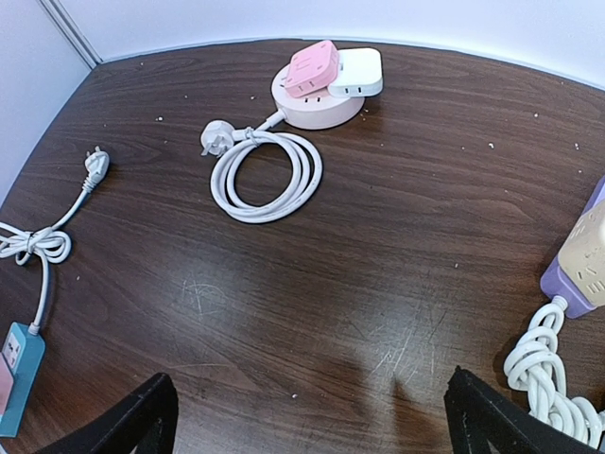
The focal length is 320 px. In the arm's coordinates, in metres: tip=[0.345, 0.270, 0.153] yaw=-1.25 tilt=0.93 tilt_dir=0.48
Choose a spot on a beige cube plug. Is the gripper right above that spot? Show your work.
Beige cube plug: at (582, 251)
Going straight down, the gripper lands at: (351, 389)
Error right in the picture ≈ 0.166 m
Error up in the picture ≈ 0.061 m
Picture right, in the arm's axes = (cos(yaw), sin(yaw)) = (cos(-1.25), sin(-1.25)) = (0.315, -0.949)
Picture up, in the arm's axes = (-sin(yaw), cos(yaw)) = (0.949, 0.315)
Move = error right × picture right + error up × picture up = 0.166 × (0.315, -0.949) + 0.061 × (0.949, 0.315) = (0.110, -0.138) m
Target = tip + move = (0.345, 0.270) + (0.110, -0.138) = (0.455, 0.132) m
Length of the move = √(0.110² + (-0.138)²) = 0.176 m
Lined up (within 0.02 m)? 0.176 ≥ 0.02, so no
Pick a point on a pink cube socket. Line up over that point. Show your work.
Pink cube socket: at (314, 65)
Going straight down, the gripper lands at: (351, 389)
Error right in the picture ≈ -0.008 m
Error up in the picture ≈ 0.282 m
Picture right, in the arm's axes = (cos(yaw), sin(yaw)) = (cos(-1.25), sin(-1.25)) = (0.315, -0.949)
Picture up, in the arm's axes = (-sin(yaw), cos(yaw)) = (0.949, 0.315)
Move = error right × picture right + error up × picture up = -0.008 × (0.315, -0.949) + 0.282 × (0.949, 0.315) = (0.265, 0.096) m
Target = tip + move = (0.345, 0.270) + (0.265, 0.096) = (0.610, 0.366) m
Length of the move = √(0.265² + 0.096²) = 0.282 m
Lined up already (within 0.02 m)? 0.282 ≥ 0.02, so no
